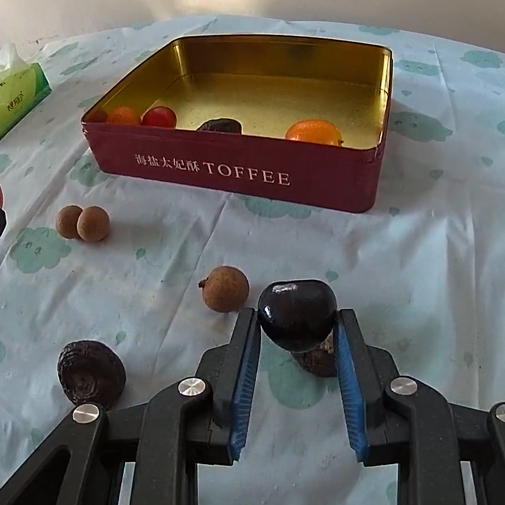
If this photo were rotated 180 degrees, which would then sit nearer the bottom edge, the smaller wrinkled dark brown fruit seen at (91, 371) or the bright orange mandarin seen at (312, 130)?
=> The bright orange mandarin
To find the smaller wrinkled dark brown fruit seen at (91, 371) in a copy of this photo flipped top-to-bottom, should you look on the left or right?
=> Left
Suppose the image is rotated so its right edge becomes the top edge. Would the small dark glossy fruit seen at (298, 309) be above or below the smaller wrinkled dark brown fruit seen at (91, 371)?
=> Above
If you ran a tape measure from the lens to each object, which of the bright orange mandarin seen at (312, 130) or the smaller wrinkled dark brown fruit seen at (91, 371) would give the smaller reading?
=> The smaller wrinkled dark brown fruit
